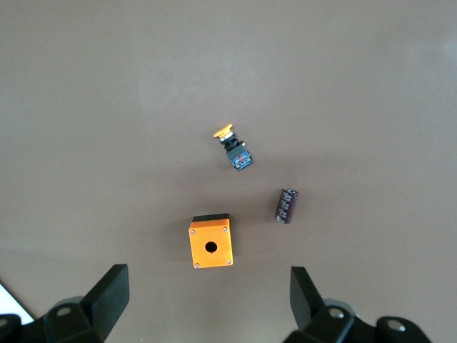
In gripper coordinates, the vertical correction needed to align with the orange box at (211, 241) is 9.8 cm down.
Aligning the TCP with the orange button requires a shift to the right.
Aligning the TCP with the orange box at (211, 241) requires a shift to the left.
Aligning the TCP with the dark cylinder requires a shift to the right.
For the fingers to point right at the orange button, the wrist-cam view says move up.
